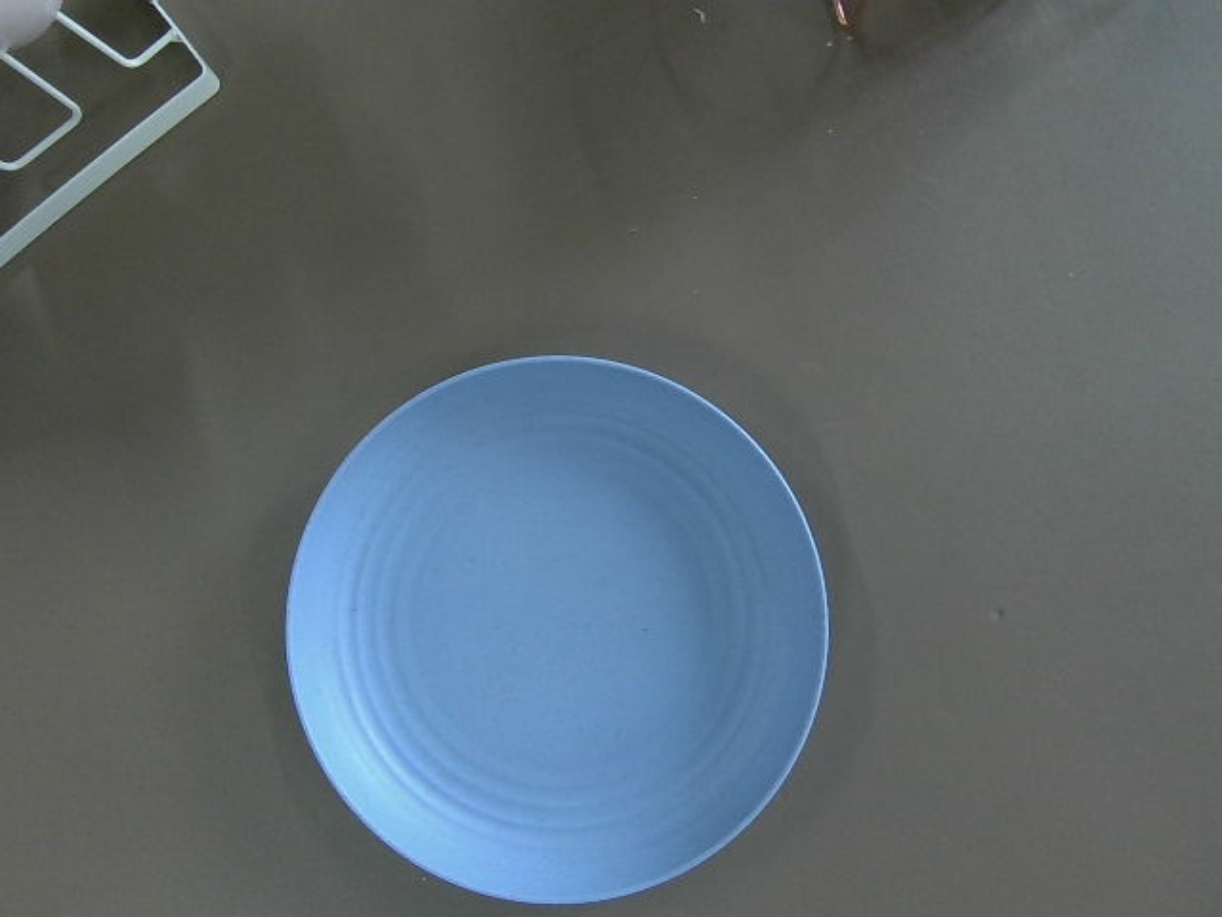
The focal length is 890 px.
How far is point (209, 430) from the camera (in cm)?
40.9
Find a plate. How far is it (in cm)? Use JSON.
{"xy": [558, 600], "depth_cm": 39.5}
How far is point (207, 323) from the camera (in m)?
0.412
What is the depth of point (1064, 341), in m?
0.401
